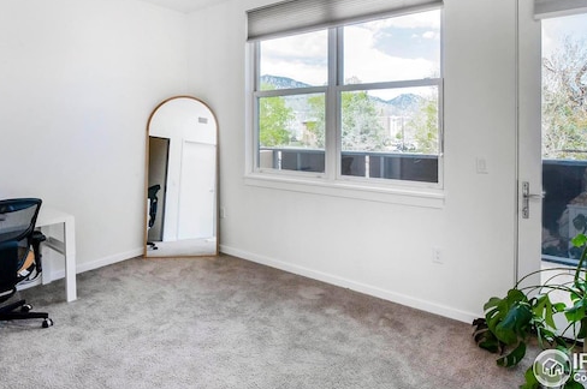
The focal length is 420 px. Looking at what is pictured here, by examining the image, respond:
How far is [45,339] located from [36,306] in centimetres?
64

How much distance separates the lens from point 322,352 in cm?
251

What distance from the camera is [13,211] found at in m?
2.62

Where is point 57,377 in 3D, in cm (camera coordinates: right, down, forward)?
(-125, 97, 224)

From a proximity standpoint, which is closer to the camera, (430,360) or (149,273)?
(430,360)

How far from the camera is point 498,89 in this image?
271cm

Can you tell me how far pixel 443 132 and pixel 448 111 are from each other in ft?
0.53

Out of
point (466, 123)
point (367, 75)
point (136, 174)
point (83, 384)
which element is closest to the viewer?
point (83, 384)

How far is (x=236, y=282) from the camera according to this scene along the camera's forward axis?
368 centimetres

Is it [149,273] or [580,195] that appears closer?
[580,195]

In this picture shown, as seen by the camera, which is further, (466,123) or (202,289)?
(202,289)

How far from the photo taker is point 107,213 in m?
4.14

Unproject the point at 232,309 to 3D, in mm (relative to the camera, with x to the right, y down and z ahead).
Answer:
(-450, 852, 3131)

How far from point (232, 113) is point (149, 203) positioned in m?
1.28

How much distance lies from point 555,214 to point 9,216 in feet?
11.0

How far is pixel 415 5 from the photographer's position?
3.04m

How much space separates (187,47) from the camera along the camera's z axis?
471 centimetres

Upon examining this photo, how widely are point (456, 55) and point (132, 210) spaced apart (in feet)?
10.9

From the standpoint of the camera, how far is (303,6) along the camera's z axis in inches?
146

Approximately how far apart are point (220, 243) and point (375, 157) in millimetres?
2013

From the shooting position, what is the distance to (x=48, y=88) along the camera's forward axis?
3604 millimetres

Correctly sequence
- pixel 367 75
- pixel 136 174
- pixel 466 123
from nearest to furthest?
pixel 466 123 < pixel 367 75 < pixel 136 174

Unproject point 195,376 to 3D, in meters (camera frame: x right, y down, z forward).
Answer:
(-0.52, 0.97, 2.25)
